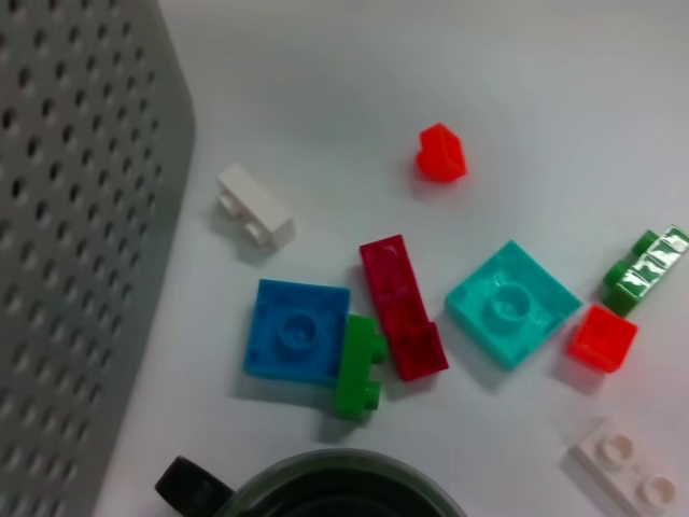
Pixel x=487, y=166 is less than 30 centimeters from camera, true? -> Yes.
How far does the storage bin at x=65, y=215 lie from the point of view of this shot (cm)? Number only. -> 15.7
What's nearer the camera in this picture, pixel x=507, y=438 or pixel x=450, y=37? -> pixel x=507, y=438
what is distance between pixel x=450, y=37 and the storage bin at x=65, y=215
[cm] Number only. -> 17.7
